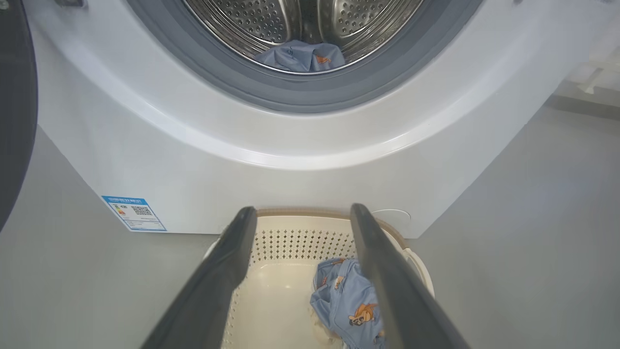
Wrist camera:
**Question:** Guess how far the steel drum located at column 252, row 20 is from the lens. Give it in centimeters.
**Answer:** About 47.6 centimeters

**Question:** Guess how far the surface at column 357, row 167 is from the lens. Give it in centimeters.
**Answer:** About 32.8 centimeters

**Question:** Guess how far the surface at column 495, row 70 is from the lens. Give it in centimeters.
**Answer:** About 24.0 centimeters

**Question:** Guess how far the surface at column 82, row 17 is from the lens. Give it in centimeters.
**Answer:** About 19.0 centimeters

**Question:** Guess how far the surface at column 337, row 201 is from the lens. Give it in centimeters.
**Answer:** About 38.7 centimeters

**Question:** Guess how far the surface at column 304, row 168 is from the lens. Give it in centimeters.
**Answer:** About 32.6 centimeters

